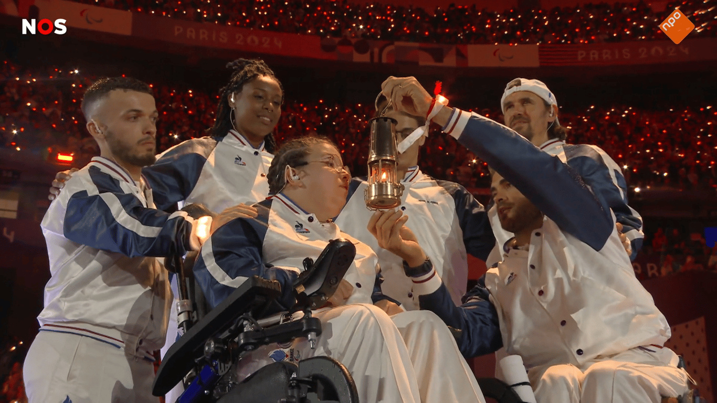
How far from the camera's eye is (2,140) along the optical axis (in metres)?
8.81

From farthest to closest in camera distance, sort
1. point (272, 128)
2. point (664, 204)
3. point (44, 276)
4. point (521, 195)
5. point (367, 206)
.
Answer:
point (664, 204), point (44, 276), point (272, 128), point (521, 195), point (367, 206)

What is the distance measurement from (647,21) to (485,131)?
12.2 meters

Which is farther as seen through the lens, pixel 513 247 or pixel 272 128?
pixel 272 128

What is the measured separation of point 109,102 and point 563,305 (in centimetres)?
227

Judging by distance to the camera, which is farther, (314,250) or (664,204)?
(664,204)

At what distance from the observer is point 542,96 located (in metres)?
3.59

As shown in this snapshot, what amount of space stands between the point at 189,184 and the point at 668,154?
397 inches

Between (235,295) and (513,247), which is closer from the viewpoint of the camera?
(235,295)

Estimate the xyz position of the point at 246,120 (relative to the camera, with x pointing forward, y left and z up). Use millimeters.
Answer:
(4031, 679, 490)

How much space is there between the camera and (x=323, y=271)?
7.20ft

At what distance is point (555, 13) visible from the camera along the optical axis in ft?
46.0

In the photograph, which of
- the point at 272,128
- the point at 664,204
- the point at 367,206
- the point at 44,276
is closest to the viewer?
the point at 367,206

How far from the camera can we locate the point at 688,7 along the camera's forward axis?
43.7 feet

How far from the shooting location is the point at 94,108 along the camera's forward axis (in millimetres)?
3168

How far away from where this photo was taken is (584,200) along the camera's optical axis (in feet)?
9.10

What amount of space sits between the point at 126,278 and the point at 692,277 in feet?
20.9

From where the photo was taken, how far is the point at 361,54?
12.8 metres

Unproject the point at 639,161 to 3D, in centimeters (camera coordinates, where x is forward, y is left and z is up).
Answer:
(1160, -491, 70)

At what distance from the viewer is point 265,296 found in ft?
6.89

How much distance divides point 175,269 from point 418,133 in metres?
1.12

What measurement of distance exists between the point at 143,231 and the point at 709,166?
36.4 feet

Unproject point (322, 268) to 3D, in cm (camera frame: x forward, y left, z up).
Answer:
(219, 12, -22)
